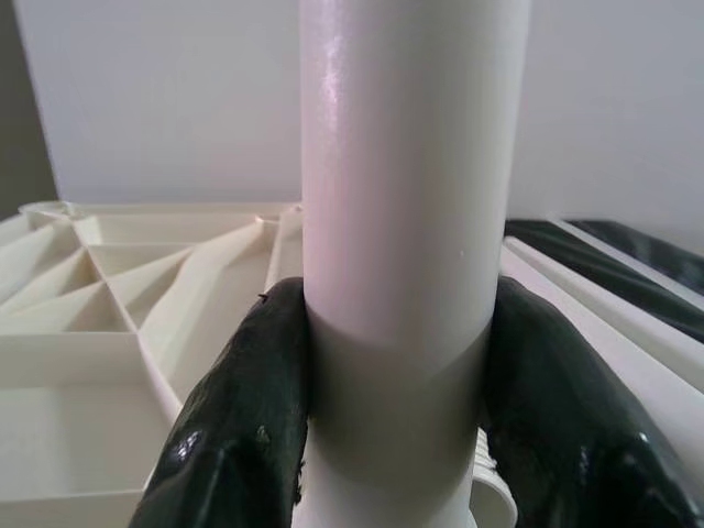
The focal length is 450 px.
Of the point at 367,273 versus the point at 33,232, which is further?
the point at 33,232

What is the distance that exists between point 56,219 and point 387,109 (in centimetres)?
47.8

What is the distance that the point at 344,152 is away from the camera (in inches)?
2.57

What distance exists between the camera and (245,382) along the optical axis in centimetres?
6.1

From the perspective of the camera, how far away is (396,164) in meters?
0.063

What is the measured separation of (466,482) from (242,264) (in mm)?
301

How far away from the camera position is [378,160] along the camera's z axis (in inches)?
2.50

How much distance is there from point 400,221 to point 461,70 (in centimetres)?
2.2

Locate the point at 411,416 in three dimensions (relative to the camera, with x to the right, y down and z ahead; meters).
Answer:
(0.010, 0.026, 0.073)

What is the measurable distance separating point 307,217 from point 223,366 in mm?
26

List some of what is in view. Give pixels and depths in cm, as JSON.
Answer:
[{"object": "leg", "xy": [400, 220], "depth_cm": 6.5}]

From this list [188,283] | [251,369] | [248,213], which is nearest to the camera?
[251,369]

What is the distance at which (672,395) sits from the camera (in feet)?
0.601

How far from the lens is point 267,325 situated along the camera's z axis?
0.070m

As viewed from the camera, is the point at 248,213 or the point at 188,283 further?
the point at 248,213

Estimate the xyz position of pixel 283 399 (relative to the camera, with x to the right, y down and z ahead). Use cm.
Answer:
(-0.9, 2.0, 6.2)

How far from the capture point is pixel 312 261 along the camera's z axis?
7.3 centimetres

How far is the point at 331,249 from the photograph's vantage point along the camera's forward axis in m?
0.069
